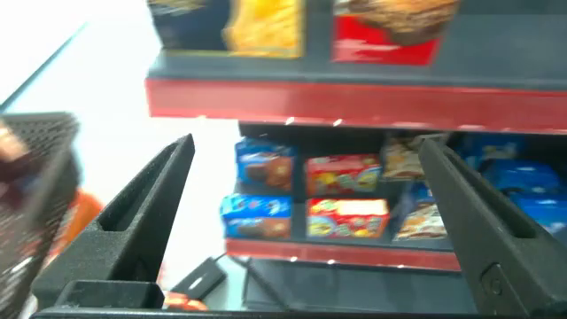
<question>Of the two, the point at (230, 18) and the point at (540, 286), which is closest to the camera?</question>
<answer>The point at (540, 286) is the nearer one.</answer>
<question>Checking: how far is the point at (189, 106) from the point at (467, 174) (millimetres)?</question>
<answer>I get 269mm.</answer>
<question>Please tell me the depth of the point at (189, 106) as seen from the camera. Give it in millimetres.</question>
<answer>I'd estimate 305mm.</answer>
<question>Which of the two, the point at (360, 190) or the point at (462, 232), is further from the camera?</question>
<answer>The point at (360, 190) is farther.</answer>
